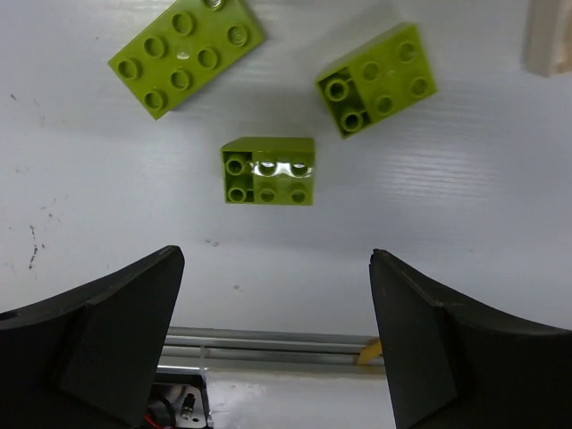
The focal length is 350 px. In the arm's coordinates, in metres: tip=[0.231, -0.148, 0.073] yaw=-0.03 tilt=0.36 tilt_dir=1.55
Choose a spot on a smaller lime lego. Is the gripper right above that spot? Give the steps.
Smaller lime lego: at (269, 170)
Going straight down, the gripper lands at: (275, 207)
Error right in the picture ≈ -0.003 m
Error up in the picture ≈ 0.022 m
Picture right, in the arm's axes = (cos(yaw), sin(yaw)) = (cos(-0.03), sin(-0.03)) = (1.000, -0.030)
Picture up, in the arm's axes = (-sin(yaw), cos(yaw)) = (0.030, 1.000)
Move = error right · picture right + error up · picture up = -0.003 · (1.000, -0.030) + 0.022 · (0.030, 1.000) = (-0.002, 0.022) m
New position = tip + move = (0.231, -0.148) + (-0.002, 0.022) = (0.229, -0.126) m
Distance to move = √((-0.002)² + 0.022²) = 0.022 m
Lined up (within 0.02 m)? 0.022 ≥ 0.02, so no
